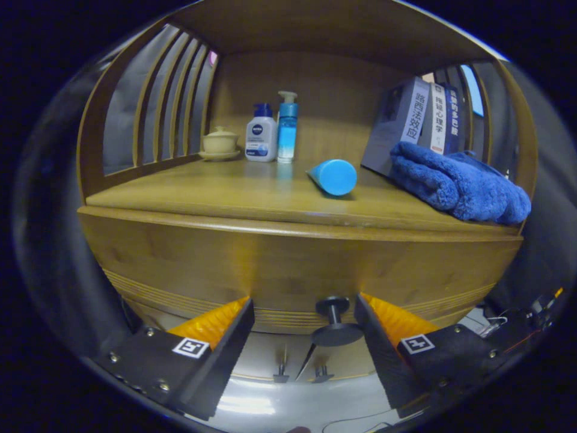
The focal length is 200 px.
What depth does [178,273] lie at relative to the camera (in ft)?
0.430

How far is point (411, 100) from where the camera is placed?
23.3 centimetres

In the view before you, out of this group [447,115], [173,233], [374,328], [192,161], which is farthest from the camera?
[192,161]

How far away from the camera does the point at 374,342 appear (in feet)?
0.269

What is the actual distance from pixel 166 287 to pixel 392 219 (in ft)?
0.637

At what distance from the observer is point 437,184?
14.1 centimetres

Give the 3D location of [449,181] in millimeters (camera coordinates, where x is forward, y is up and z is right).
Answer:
(130, 39, 142)

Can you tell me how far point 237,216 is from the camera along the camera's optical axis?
4.73 inches

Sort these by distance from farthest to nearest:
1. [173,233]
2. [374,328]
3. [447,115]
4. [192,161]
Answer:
[192,161]
[447,115]
[173,233]
[374,328]

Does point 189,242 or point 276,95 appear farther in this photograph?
point 276,95

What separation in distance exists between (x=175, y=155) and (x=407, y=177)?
15.10 inches

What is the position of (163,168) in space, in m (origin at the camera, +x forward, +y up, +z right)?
(0.273, 0.094, -0.212)

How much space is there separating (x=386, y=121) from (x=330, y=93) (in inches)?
6.34

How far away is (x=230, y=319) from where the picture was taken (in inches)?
4.11

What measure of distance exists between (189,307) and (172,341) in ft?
0.285

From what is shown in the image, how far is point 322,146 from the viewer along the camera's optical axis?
1.413 ft

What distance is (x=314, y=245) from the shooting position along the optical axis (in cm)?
11.5

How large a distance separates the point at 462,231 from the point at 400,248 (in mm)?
76

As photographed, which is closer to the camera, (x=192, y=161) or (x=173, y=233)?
(x=173, y=233)

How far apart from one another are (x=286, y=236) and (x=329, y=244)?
2.6 centimetres

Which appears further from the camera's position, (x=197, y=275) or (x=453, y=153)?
(x=453, y=153)

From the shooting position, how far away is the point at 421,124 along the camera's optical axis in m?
0.245

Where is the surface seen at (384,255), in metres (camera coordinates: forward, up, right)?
(0.118, -0.030, 0.063)
